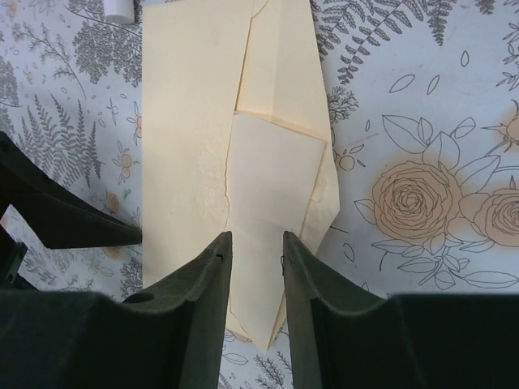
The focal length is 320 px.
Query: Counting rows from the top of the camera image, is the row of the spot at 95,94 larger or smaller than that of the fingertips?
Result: smaller
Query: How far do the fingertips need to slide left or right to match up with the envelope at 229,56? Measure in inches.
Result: 0.7 left
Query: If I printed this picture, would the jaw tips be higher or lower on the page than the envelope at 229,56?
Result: lower
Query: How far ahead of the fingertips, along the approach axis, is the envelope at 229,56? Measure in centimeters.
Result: 11.1
